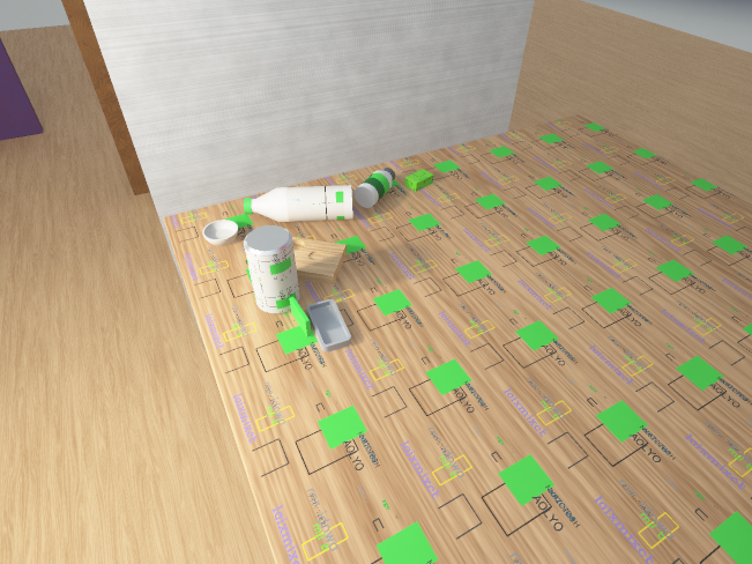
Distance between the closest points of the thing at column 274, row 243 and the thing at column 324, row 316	2 centimeters
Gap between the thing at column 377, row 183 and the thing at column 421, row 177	2 centimeters
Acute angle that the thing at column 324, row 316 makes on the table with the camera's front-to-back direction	23 deg
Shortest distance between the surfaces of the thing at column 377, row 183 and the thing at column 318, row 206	1 centimeter
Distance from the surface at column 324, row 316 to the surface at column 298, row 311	5 centimeters
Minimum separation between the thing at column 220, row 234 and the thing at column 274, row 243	13 centimeters
